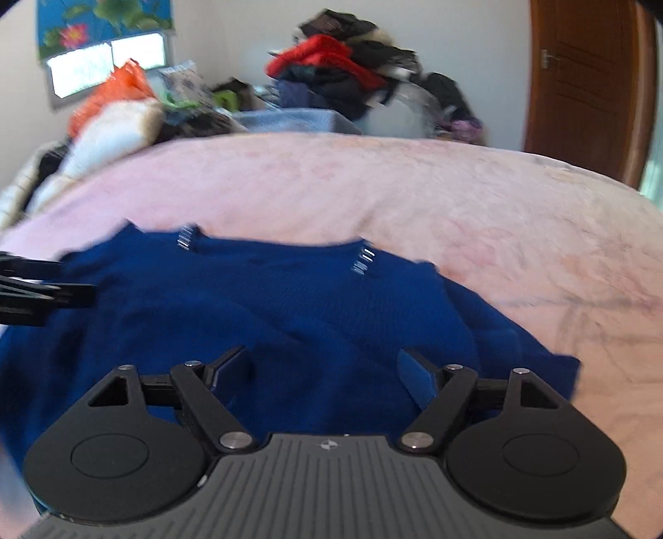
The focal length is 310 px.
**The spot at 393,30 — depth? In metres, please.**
1.602 metres

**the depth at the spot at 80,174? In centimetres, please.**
61.5 centimetres

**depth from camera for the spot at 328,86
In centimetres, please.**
140.0 centimetres

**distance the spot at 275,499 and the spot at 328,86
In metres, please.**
1.712 metres

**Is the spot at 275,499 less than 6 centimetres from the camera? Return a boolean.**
true

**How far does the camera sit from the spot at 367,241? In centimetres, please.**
24.9 centimetres

